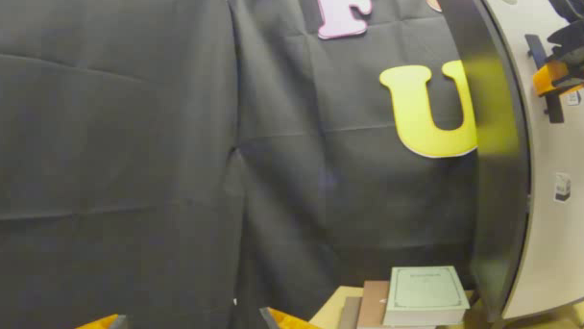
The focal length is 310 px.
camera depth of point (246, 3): 1.16 metres
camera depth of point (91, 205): 0.61 metres
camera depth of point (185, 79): 0.92 metres
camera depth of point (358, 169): 0.94 metres
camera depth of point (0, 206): 0.42 metres
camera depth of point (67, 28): 0.56 metres
